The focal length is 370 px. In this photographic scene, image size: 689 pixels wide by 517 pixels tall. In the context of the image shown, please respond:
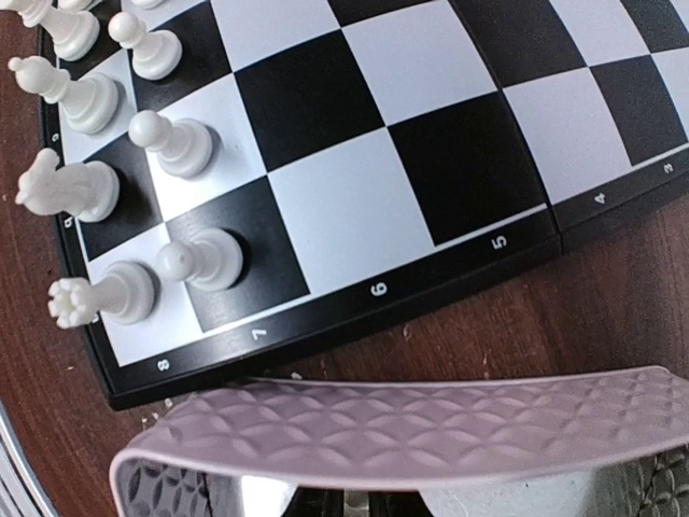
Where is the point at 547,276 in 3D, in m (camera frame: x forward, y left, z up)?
(0.099, -0.059, -0.006)

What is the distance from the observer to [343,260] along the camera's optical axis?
8.6 cm

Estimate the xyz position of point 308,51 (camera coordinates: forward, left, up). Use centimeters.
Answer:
(8.6, 1.1, 5.4)

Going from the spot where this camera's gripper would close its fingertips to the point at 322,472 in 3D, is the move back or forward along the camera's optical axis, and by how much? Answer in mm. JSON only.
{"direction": "back", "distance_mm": 36}

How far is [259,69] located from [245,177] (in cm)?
3.0

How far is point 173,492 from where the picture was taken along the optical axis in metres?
0.081

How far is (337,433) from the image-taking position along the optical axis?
0.071 meters

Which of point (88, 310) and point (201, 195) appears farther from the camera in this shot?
point (201, 195)

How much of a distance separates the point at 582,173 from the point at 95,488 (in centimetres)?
21.7

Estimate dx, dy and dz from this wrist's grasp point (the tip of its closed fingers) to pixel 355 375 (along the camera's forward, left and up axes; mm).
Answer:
(11, 0, 20)

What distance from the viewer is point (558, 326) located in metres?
0.098

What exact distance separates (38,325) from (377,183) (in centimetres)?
14.6

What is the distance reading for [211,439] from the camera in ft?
0.209

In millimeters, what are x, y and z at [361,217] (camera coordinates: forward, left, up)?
(86, -3, 9)

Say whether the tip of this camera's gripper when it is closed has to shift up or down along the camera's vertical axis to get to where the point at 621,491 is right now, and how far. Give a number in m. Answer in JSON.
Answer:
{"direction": "down", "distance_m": 0.037}

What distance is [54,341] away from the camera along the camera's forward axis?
111 millimetres

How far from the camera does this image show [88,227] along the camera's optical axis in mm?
91

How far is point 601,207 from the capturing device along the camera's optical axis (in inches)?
3.20

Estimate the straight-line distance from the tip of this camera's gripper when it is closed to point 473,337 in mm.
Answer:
47

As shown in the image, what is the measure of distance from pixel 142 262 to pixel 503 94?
106 mm

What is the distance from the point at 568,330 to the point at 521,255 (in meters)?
0.038

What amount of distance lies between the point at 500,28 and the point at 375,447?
0.354 feet

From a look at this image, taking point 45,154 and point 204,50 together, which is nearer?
point 45,154

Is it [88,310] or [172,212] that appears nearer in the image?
[88,310]

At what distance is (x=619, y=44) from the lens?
7.9cm
